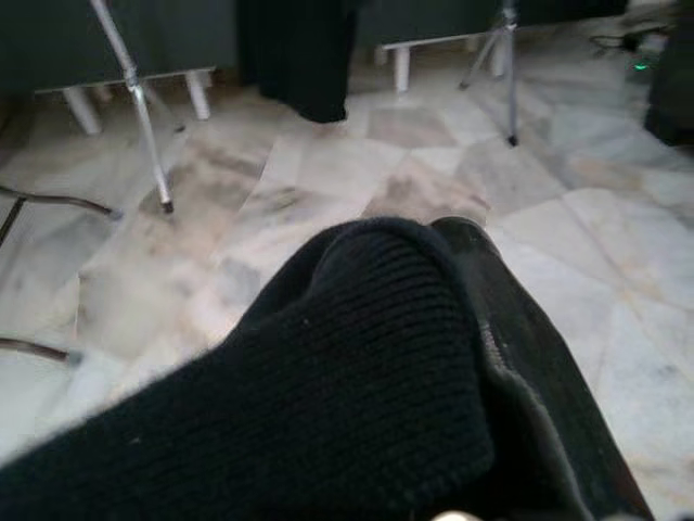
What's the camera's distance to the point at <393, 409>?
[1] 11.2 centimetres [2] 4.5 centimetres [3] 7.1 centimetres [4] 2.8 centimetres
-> [3] 7.1 centimetres
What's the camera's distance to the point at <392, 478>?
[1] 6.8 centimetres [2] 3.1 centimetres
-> [1] 6.8 centimetres
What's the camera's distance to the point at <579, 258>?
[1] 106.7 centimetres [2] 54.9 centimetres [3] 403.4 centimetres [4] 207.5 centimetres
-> [1] 106.7 centimetres
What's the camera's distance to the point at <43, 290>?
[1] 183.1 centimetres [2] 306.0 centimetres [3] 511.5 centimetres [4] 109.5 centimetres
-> [4] 109.5 centimetres
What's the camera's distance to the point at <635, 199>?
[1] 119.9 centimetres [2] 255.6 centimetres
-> [1] 119.9 centimetres
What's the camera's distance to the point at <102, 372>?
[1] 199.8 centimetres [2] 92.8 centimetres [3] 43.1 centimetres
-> [2] 92.8 centimetres
